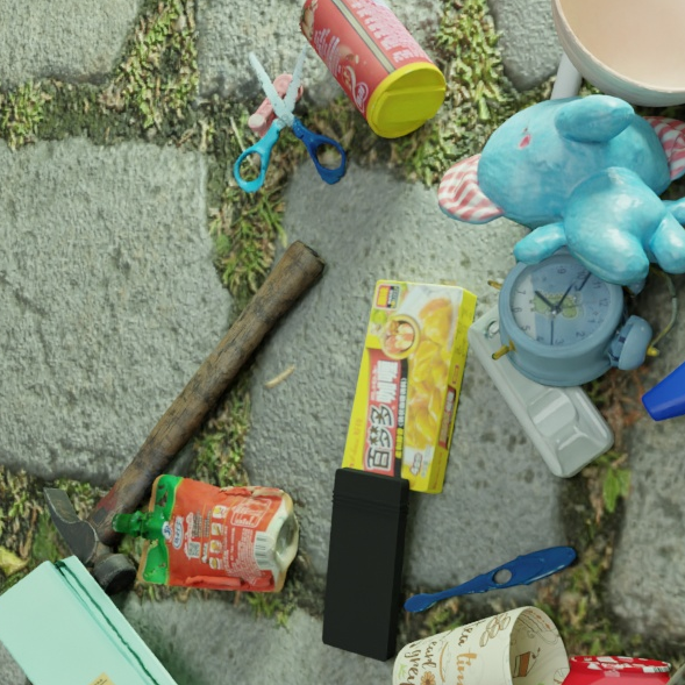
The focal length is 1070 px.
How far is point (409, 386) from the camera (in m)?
0.78
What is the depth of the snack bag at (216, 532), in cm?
83.2
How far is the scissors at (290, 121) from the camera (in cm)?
86.9
